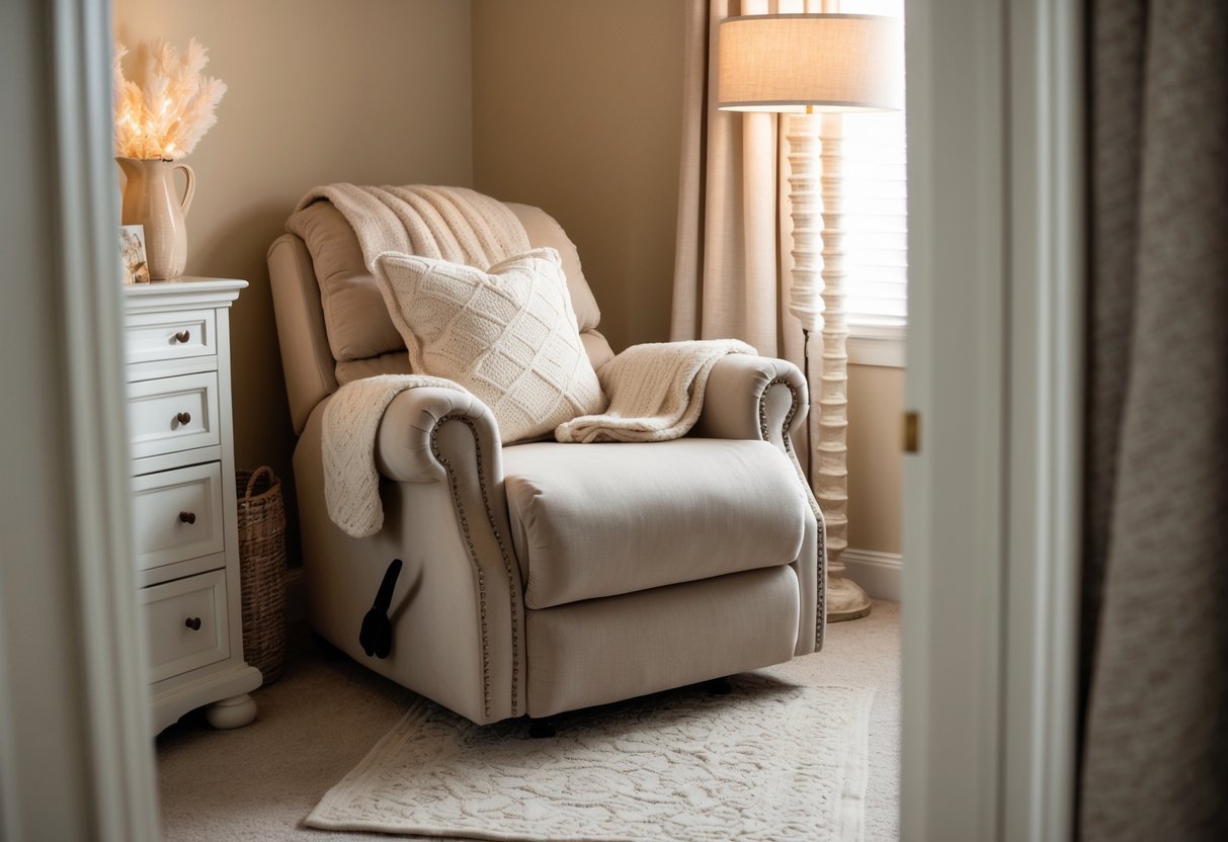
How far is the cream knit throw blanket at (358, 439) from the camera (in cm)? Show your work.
Edge pixels: (439, 377), (341, 531)
Actual size ≈ 36.2 cm
Apparent size = √((439 - 341)² + (531 - 377)²) = 183 px
Focal length ≈ 1240 px
Distance = focal length × actual size / apparent size = 1240 × 36.2 / 183 = 245.3 cm
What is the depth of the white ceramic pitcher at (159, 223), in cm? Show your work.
Edge pixels: (154, 160), (165, 280)
Actual size ≈ 24.4 cm
Apparent size = √((165 - 154)² + (280 - 160)²) = 121 px
Distance = focal length × actual size / apparent size = 1240 × 24.4 / 121 = 250.0 cm
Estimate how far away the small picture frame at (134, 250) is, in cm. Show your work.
Edge pixels: (130, 224), (137, 283)
Actual size ≈ 11.4 cm
Apparent size = √((137 - 130)² + (283 - 224)²) = 59 px
Distance = focal length × actual size / apparent size = 1240 × 11.4 / 59 = 239.6 cm
